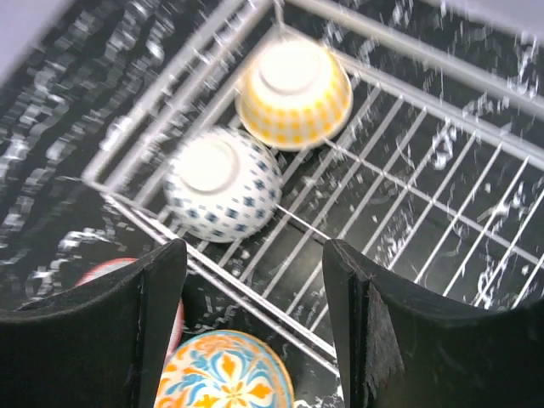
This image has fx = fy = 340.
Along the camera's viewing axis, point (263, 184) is 0.304 m out.
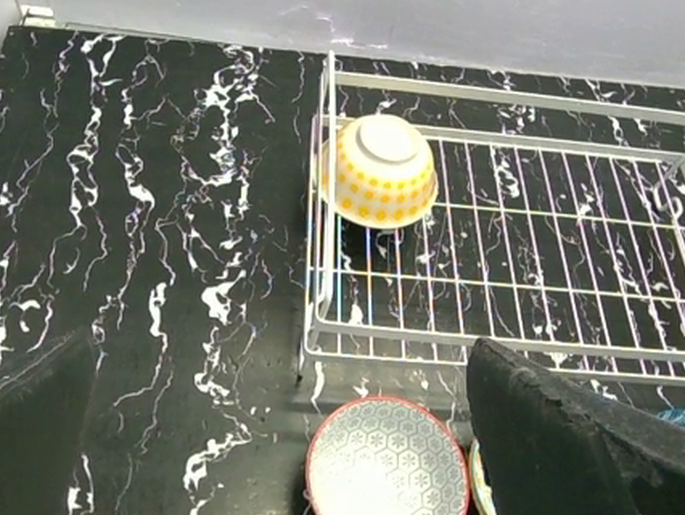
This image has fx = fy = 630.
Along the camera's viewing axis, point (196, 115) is 0.670 m out.
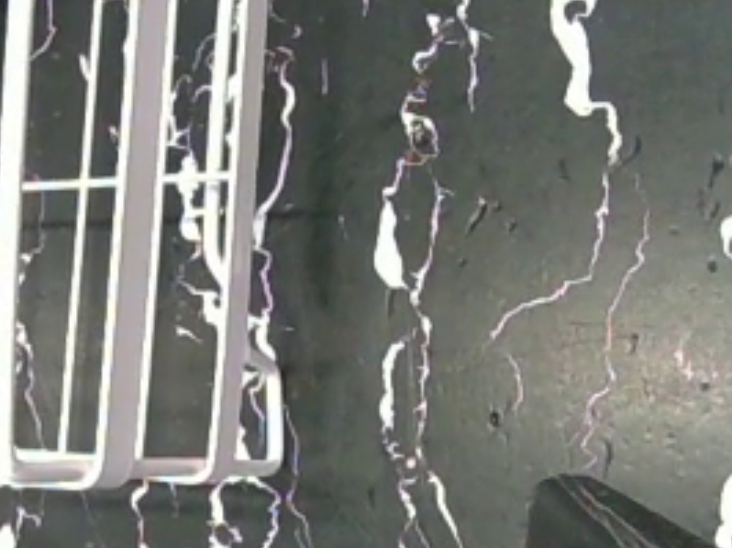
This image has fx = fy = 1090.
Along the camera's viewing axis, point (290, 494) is 0.330 m out.
